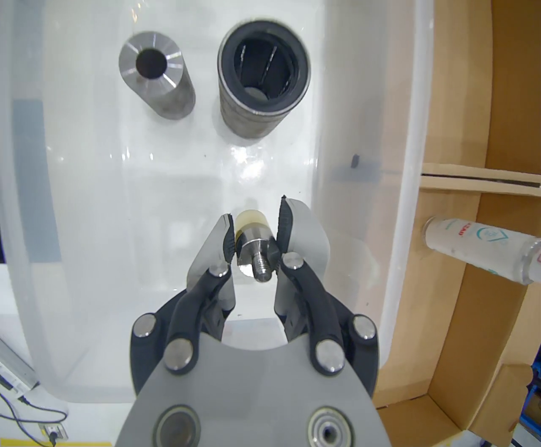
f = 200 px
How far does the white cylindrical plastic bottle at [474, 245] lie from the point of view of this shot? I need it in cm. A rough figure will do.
17

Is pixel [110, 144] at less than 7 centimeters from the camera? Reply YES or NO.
NO

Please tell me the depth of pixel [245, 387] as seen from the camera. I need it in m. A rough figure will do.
0.05

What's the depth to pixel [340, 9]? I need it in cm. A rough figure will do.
15

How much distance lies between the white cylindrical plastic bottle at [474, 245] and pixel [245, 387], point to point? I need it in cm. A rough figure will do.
23

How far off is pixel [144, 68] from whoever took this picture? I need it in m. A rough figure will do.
0.12

